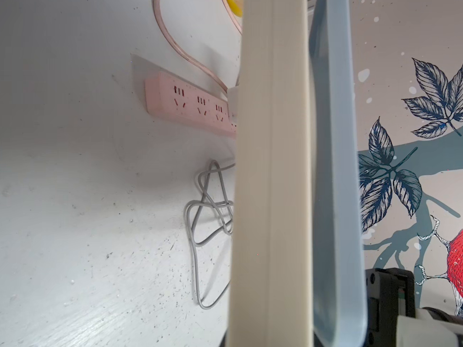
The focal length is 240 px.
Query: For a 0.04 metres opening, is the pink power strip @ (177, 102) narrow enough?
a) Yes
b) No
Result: b)
